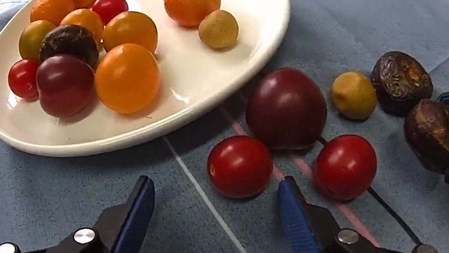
[request] To place the dark red fruit located at (286, 114) at the glossy white oval plate located at (200, 78), which direction across the image would it travel, left or right?
[reply] left
[request] Measured from the camera's view, what's the offset of the glossy white oval plate located at (200, 78) from the shiny red tomato located at (240, 164) in left/right, up/down and forward/back? Use cm. Use signs: + is right and up and forward.
[reply] [-2.0, +4.4, +5.7]
[request] Considering only width, is the shiny red tomato located at (240, 164) too wide to pass between fingers opened to 5.9 cm?
[reply] No
[request] Please state whether the dark red fruit located at (286, 114) is down or up from the shiny red tomato located at (240, 164) in the image frame.
[reply] up
